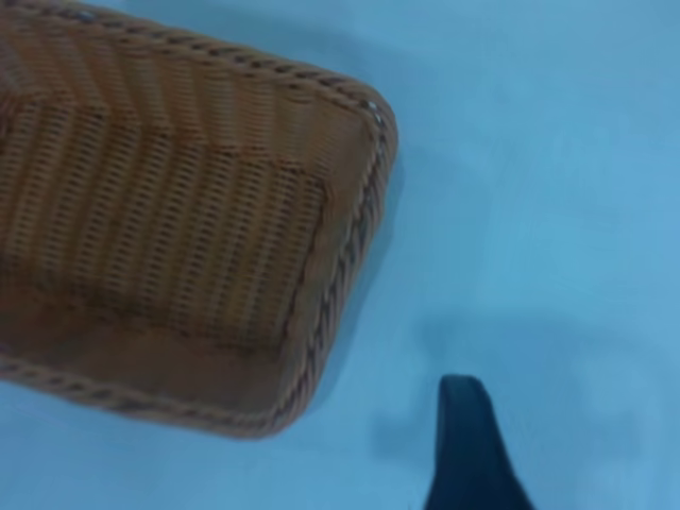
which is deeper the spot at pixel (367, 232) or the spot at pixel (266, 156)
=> spot at pixel (266, 156)
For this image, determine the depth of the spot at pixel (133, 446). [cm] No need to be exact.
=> 42
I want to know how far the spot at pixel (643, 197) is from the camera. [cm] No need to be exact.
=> 42
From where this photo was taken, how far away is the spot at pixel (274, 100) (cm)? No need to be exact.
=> 37
